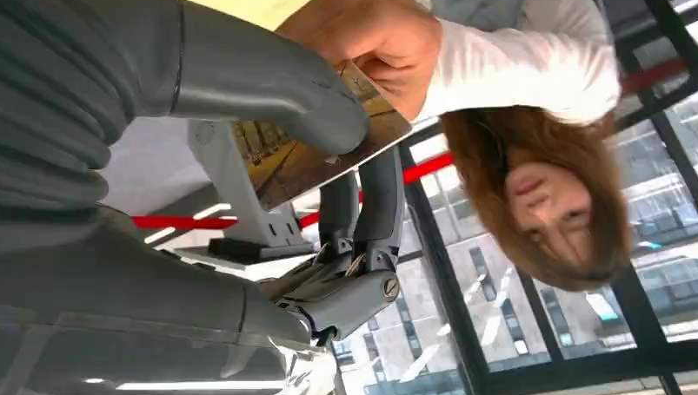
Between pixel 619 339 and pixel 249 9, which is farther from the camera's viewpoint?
pixel 619 339

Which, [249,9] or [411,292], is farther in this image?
[411,292]

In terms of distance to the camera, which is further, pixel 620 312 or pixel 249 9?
pixel 620 312

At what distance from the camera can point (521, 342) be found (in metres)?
2.597

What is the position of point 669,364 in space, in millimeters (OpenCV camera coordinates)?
(1874, 976, 2161)

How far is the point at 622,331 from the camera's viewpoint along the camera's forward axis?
7.543 ft

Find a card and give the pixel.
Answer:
[306, 161]

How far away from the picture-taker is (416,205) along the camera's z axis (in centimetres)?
305.1

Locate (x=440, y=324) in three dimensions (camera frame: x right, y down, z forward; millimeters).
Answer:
(703, 978, 2883)

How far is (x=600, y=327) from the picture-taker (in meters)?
2.365

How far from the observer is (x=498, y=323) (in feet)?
8.822

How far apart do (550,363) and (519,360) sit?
7.70 inches

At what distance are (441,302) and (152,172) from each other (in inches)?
87.32

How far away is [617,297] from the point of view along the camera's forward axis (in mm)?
2335

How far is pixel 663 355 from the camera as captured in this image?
217.7 centimetres

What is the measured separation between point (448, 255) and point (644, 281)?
124.3 cm

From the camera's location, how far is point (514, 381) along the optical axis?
258.3 cm

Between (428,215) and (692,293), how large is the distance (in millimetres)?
1679
